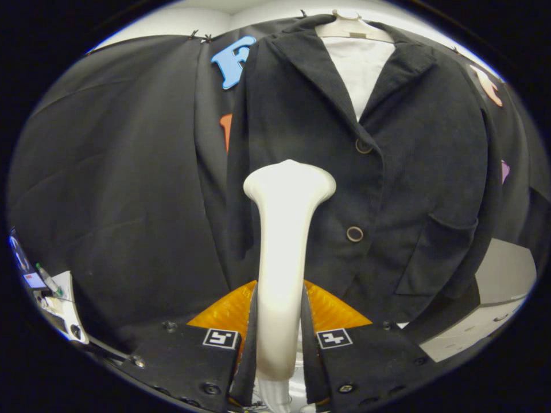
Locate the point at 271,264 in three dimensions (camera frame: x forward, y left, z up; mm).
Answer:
(122, 3, -46)

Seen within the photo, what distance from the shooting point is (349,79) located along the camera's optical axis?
16.7 cm

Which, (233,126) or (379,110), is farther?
(233,126)

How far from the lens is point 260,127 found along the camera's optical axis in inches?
9.12

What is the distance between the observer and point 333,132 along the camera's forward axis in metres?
0.190

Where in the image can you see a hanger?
(354, 26)

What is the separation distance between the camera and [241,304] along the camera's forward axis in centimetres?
10.0

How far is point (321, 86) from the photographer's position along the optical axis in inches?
6.52

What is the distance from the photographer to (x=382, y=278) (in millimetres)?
208

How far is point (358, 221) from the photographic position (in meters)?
0.202

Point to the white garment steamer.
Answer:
(283,252)

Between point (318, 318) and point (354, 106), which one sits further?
point (354, 106)

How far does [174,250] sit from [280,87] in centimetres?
87.2

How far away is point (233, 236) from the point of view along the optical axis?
0.331 meters

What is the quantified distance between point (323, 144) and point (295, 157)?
0.131ft

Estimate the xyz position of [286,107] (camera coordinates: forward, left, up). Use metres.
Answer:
(0.206, -0.012, 0.147)

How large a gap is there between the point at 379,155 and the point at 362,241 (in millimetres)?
119

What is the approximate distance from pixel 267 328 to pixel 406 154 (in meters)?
0.229

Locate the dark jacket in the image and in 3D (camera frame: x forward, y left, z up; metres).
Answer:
[398, 172], at (0.171, -0.137, 0.045)

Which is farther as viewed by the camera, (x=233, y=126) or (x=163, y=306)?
(x=163, y=306)
